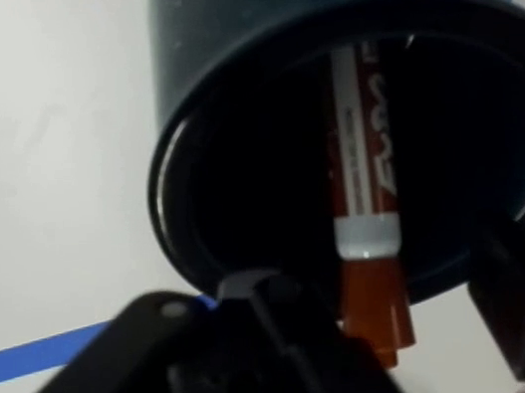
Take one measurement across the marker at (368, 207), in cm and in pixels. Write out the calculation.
True span ≈ 1.6 cm
Edge pixels: (334, 211), (396, 204)
Span in pixels = √((396 − 334)² + (211 − 204)²) = 62 px
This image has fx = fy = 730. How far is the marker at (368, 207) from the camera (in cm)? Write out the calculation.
Distance = focal length × true span / span in pixels = 730 × 1.6 / 62 = 18.8 cm
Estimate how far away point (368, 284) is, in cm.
18.4
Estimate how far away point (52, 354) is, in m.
0.352
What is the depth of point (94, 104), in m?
0.257
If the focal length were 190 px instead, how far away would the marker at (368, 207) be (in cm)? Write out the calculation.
Distance = focal length × true span / span in pixels = 190 × 1.6 / 62 = 4.9 cm
